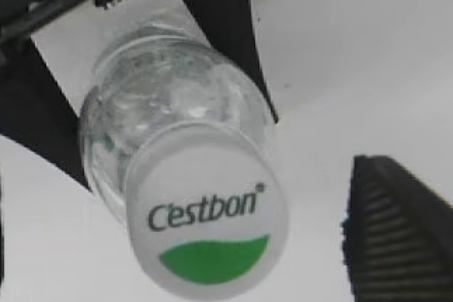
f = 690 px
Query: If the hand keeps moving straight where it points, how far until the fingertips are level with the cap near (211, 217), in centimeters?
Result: 0.9
